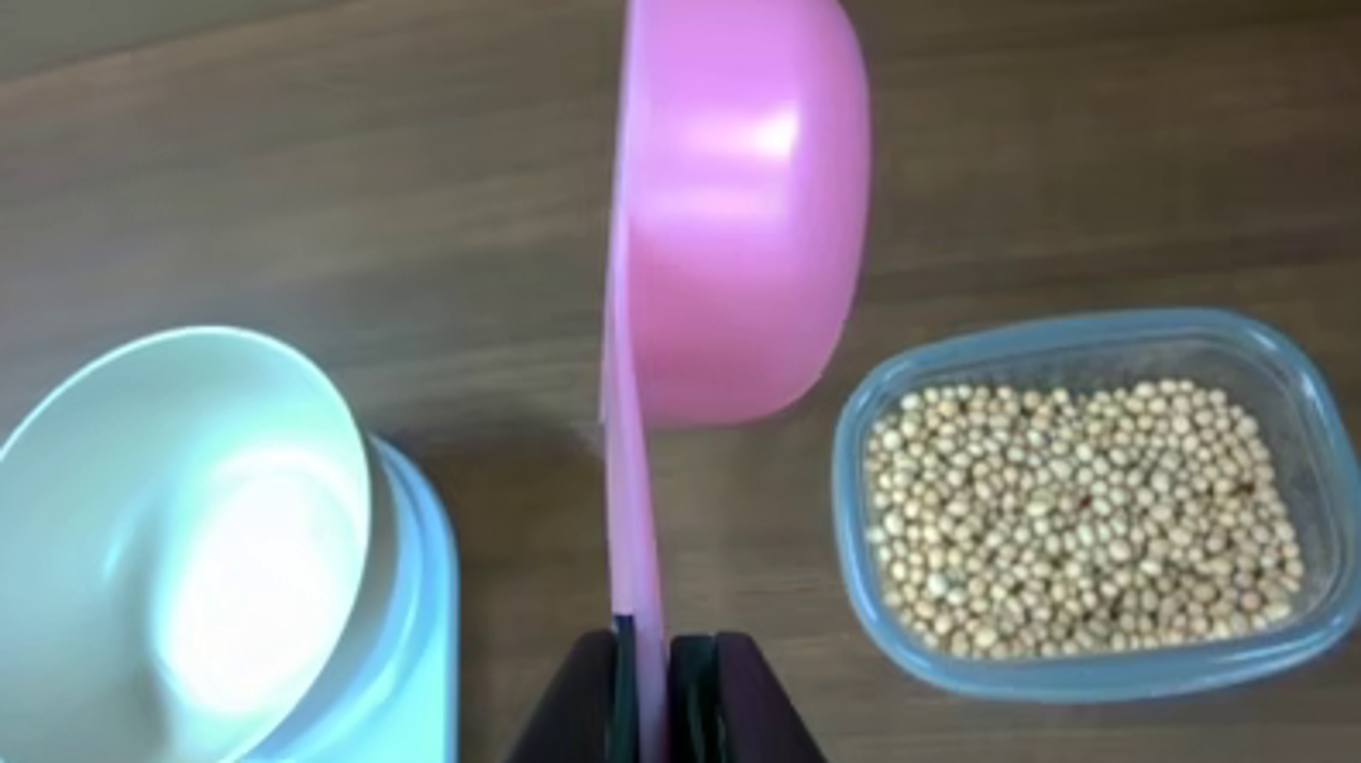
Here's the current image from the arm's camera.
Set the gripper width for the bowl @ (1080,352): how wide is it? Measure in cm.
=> About 16.0 cm.
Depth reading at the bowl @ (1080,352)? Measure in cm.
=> About 38.1 cm.
